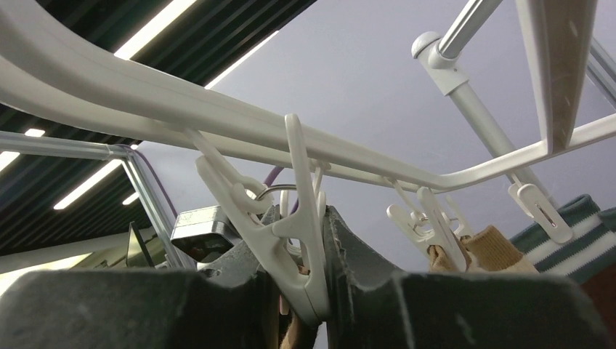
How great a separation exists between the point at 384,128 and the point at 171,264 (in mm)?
646

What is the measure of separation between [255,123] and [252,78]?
0.742 meters

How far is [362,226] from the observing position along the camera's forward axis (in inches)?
28.53

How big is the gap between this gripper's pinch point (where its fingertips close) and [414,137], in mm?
605

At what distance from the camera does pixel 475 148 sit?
66.2 centimetres

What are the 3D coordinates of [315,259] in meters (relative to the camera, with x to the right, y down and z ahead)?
(0.003, 0.023, 0.087)

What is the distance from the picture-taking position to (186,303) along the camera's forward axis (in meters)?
0.035

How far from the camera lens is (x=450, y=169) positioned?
0.675 meters

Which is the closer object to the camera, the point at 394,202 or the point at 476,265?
the point at 476,265

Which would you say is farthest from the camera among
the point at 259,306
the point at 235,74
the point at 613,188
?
the point at 235,74

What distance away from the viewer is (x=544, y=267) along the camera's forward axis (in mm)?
214

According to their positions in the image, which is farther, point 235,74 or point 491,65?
point 235,74

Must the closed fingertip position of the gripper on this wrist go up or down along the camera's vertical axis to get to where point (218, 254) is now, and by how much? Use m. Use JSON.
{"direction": "down", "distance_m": 0.041}

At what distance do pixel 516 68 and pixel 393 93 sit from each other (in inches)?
9.76

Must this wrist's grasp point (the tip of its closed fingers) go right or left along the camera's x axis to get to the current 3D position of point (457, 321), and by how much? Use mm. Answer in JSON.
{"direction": "right", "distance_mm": 16}

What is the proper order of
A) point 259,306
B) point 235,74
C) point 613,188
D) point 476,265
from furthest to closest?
1. point 235,74
2. point 613,188
3. point 476,265
4. point 259,306

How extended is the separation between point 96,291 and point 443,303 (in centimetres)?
3.6

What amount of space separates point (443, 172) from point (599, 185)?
0.282 metres

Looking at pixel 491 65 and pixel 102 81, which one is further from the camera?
pixel 491 65

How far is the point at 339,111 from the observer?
742mm

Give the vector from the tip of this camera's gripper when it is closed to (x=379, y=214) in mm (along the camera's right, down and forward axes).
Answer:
(168, 72, 564)

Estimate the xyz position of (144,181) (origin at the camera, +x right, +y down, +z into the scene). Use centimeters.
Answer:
(-45.0, 1.6, 87.2)

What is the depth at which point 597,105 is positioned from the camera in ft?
1.986

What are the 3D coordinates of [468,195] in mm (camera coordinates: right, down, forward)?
(345, 42, 666)

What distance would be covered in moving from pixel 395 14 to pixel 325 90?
0.757 ft

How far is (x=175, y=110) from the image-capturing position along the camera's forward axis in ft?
0.277

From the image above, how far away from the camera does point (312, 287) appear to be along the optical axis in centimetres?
8.7
